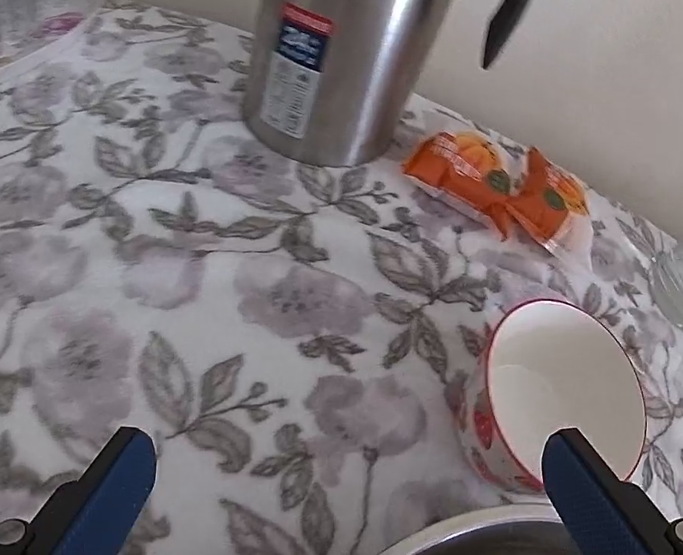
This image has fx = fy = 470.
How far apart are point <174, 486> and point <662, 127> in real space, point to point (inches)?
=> 21.1
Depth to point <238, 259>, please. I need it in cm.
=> 28.0
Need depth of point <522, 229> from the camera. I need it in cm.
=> 36.3
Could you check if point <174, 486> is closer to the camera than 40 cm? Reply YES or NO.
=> YES
